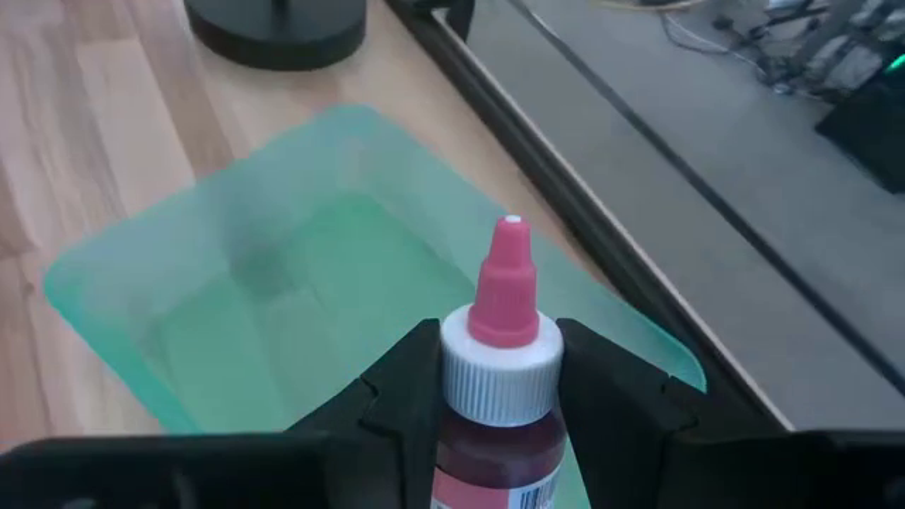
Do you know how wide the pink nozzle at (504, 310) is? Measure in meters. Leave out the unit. 0.011
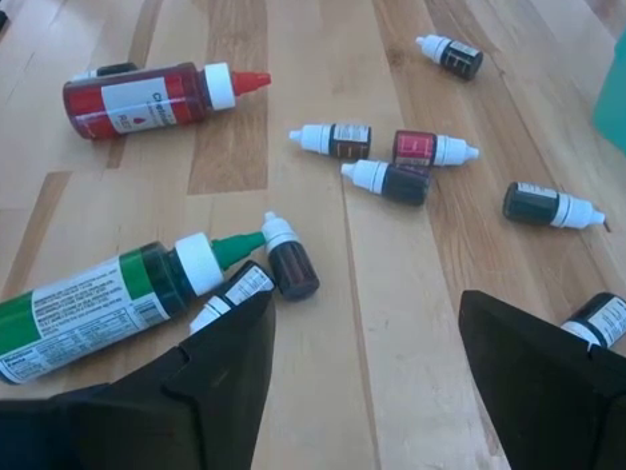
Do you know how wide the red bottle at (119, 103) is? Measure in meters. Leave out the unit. 0.033
